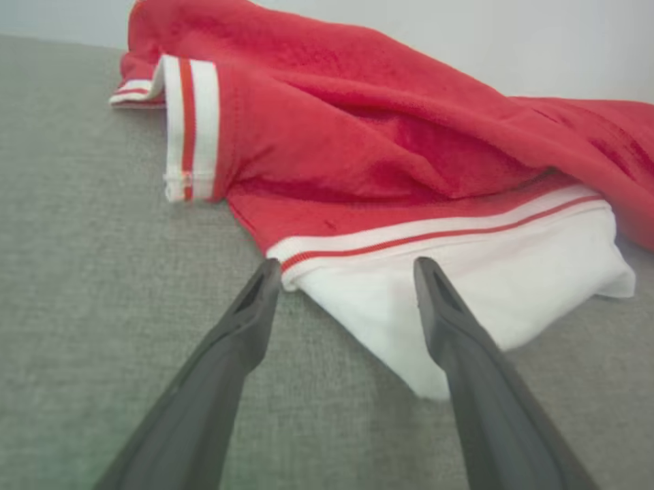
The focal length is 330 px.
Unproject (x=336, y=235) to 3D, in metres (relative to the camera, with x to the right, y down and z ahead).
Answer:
(0.004, -0.004, 0.137)

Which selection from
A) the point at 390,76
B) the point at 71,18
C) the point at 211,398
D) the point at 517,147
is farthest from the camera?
the point at 71,18

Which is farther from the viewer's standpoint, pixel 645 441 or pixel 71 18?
pixel 71 18

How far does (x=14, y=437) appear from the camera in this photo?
8.0 centimetres

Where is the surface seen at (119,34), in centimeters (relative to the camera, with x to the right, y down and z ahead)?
(-24.7, -25.1, 40.2)

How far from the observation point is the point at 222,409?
6.8 cm

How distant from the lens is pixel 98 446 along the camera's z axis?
3.27 inches

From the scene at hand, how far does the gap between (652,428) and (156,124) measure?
0.273m

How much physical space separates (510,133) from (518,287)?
0.075 meters

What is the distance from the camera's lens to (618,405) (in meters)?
0.122

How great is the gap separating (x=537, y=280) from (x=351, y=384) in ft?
0.281

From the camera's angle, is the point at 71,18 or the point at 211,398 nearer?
the point at 211,398

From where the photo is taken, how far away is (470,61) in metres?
0.474

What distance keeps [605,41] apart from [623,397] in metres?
0.586

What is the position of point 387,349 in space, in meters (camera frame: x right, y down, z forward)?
(0.020, 0.035, 0.108)

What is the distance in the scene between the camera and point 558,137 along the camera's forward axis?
6.55 inches

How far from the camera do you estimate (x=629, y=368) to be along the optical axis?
0.136m

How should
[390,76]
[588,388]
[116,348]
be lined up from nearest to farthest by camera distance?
[116,348], [588,388], [390,76]

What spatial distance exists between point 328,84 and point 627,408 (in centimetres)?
19.4

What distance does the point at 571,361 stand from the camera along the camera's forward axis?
132 millimetres

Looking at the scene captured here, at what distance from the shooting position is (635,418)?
4.70 inches

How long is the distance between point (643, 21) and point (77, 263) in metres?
0.734

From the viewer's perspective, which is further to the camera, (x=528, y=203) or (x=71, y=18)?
(x=71, y=18)
